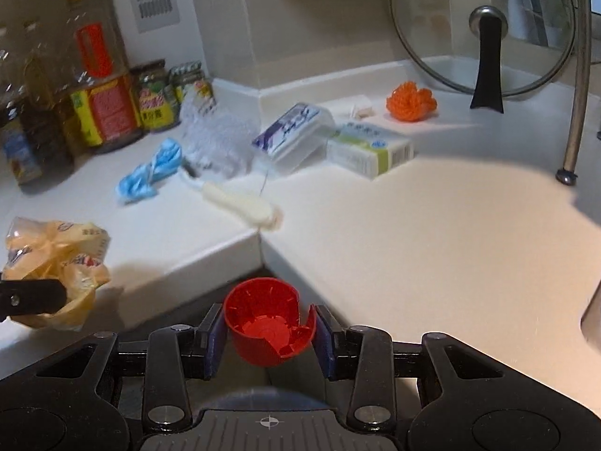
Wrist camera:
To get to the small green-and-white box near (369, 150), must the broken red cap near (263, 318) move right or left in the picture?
right
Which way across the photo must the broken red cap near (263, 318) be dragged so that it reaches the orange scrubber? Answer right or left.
right
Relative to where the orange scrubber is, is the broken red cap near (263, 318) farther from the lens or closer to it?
closer
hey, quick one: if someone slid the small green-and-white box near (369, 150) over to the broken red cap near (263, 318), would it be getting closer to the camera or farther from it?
closer
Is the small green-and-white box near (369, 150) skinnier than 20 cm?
yes
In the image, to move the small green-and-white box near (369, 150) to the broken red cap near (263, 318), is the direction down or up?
down
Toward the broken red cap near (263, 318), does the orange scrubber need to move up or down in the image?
down
